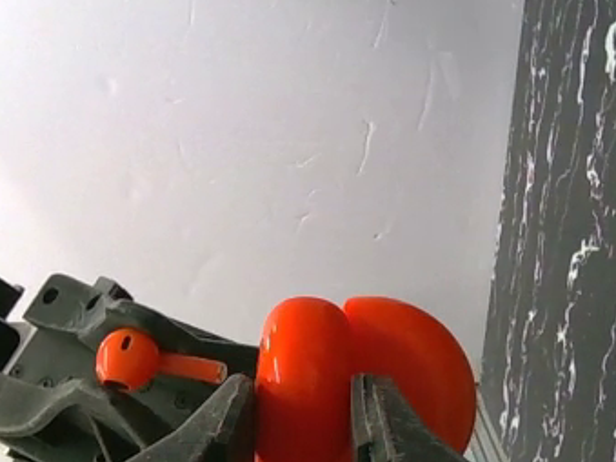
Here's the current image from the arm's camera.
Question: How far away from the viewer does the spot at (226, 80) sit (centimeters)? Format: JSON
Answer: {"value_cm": 75.8}

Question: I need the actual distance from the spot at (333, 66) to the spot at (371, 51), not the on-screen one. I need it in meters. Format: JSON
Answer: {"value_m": 0.041}

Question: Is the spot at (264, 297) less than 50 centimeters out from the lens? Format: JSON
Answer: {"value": false}

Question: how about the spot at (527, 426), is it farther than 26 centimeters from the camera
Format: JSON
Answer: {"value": true}

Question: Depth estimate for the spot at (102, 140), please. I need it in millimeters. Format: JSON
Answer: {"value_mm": 776}

